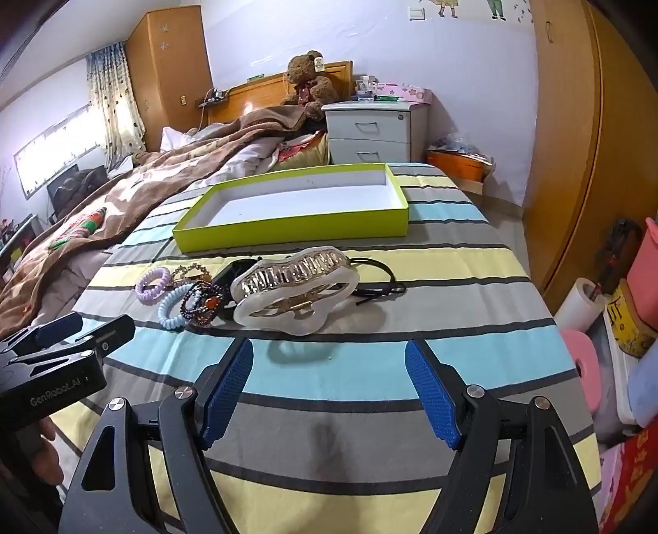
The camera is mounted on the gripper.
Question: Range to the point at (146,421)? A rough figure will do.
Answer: 2 in.

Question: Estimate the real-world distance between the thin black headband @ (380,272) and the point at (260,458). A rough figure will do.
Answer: 7 in.

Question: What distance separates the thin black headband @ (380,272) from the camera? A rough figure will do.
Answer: 9 in.

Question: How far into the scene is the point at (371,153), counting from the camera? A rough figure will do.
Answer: 40 in.

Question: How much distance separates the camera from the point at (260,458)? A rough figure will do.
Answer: 5 in.

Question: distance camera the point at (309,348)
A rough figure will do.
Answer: 7 in.

